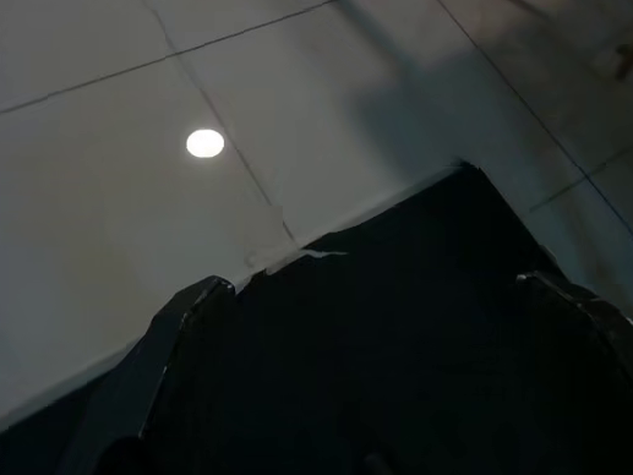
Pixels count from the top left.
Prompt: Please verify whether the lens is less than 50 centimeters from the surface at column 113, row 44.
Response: no

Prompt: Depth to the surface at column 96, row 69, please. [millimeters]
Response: 817 millimeters

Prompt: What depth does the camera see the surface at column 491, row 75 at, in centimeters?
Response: 98.7 centimeters

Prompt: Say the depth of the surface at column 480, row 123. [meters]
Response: 0.930 meters

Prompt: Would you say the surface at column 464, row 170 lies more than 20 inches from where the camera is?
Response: yes

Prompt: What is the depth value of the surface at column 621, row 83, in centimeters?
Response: 107.7 centimeters

